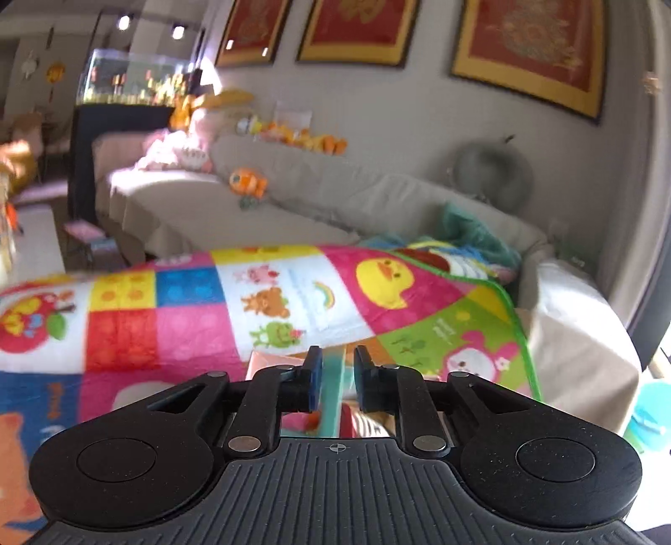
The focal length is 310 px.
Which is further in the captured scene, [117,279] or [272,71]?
[272,71]

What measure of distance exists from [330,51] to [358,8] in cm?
31.2

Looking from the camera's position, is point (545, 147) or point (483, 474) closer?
point (483, 474)

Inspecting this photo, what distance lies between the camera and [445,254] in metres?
0.679

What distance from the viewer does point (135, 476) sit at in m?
0.042

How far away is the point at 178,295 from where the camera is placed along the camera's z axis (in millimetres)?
393

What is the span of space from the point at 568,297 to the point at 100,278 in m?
0.820

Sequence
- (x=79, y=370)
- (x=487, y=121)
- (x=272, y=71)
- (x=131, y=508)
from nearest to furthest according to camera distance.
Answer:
(x=131, y=508), (x=79, y=370), (x=487, y=121), (x=272, y=71)

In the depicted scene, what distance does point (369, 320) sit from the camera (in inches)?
19.05

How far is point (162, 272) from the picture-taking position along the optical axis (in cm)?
42.5

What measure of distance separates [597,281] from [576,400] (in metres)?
0.540

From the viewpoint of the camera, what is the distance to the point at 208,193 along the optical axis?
131.0cm

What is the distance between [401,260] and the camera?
617 millimetres

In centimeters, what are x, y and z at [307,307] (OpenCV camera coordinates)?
(-4.4, 4.6, 46.3)

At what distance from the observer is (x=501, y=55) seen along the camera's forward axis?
36.91 inches

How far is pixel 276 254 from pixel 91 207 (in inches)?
75.15

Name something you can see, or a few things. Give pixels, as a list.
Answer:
- teal plastic toy (333, 393)

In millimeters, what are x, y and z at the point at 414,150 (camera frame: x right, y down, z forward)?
(344, -563, 1293)
